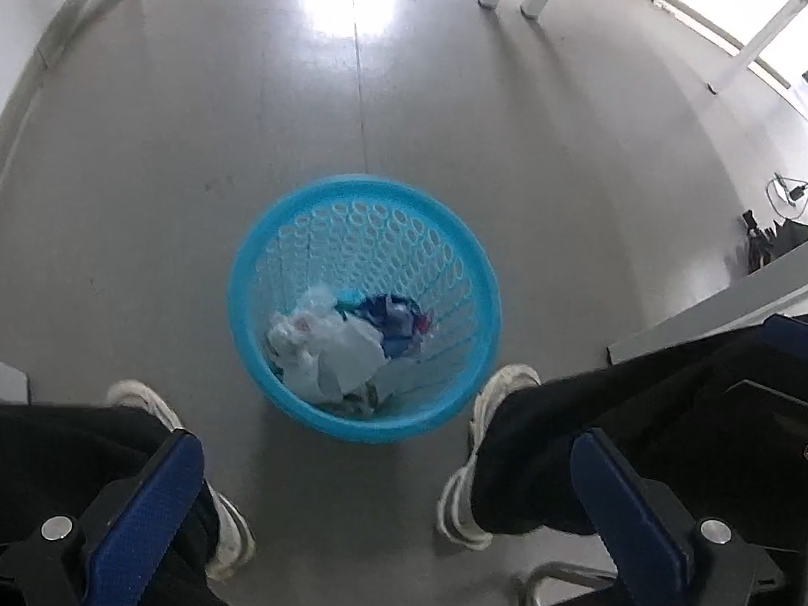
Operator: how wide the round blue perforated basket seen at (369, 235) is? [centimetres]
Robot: I'd say 27.0 centimetres.
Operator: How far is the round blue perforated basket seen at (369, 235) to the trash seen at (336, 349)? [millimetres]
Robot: Around 147 millimetres.
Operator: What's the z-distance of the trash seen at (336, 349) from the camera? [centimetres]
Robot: The trash seen at (336, 349) sits about 56.4 centimetres away.
